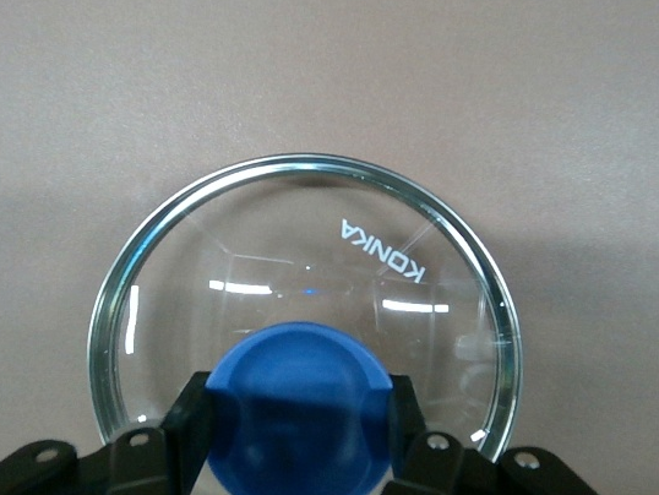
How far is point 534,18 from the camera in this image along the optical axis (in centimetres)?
21.0

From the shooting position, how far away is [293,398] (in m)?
0.14

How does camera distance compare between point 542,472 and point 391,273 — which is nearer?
point 542,472

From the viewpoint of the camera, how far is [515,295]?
0.730 ft

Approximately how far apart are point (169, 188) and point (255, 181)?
1.74 inches

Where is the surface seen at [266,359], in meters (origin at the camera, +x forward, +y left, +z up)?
(0.144, 0.019, -0.034)

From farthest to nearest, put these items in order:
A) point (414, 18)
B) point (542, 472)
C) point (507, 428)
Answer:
point (414, 18) > point (507, 428) > point (542, 472)

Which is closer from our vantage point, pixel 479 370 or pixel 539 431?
pixel 479 370

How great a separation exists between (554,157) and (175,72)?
177mm

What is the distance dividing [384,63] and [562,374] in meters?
0.17

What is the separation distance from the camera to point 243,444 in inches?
5.60

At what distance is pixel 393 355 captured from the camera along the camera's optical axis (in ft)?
0.69

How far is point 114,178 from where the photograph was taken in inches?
8.56

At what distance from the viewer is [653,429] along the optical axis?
229 mm

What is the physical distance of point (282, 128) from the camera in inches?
8.47

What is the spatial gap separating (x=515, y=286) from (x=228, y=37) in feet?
0.57

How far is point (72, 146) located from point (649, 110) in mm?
265

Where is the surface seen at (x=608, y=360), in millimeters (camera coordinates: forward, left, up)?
(226, -133, -54)

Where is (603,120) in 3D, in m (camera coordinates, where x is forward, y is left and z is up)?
(0.214, -0.126, 0.058)

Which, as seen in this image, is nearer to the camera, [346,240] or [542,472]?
[542,472]

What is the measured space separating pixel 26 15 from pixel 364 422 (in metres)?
0.23

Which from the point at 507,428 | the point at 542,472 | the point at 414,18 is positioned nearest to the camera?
the point at 542,472

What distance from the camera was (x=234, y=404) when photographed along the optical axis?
0.467ft
